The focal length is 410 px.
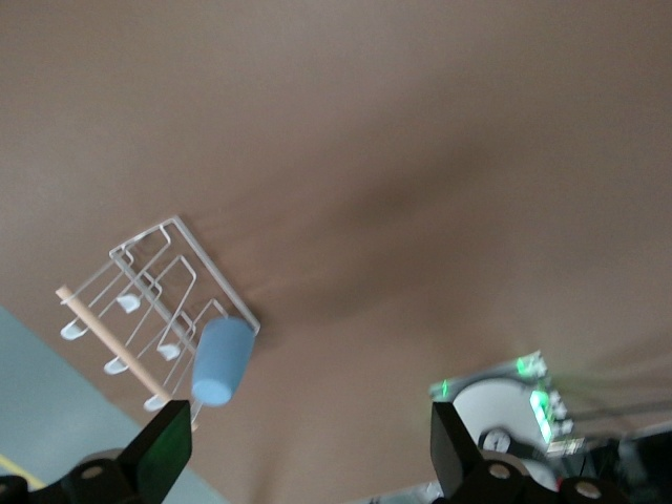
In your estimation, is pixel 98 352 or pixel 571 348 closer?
pixel 571 348

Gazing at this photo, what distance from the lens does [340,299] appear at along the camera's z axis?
587mm

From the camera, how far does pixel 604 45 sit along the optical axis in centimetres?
40.2

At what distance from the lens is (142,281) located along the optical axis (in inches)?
23.36

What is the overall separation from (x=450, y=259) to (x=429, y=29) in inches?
10.78

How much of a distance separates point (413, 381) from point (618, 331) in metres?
0.307

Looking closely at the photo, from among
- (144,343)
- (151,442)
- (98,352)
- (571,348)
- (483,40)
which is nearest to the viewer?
(151,442)

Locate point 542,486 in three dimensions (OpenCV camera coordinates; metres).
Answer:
(0.053, 0.061, 0.106)

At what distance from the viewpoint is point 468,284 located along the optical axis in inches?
21.91

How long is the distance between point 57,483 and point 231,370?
1.434 feet

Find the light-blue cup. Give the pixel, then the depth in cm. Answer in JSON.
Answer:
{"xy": [223, 360], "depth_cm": 53.1}

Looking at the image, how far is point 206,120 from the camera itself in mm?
471

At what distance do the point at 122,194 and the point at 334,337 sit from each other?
1.172 feet

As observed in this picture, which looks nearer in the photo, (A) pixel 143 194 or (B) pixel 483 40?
(B) pixel 483 40

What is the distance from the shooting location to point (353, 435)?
0.742 m

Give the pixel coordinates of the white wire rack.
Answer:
(159,295)

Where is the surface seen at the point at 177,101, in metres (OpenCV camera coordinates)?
(-0.185, -0.178, 0.463)

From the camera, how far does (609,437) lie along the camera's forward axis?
0.690 m

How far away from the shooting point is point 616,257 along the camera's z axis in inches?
20.42
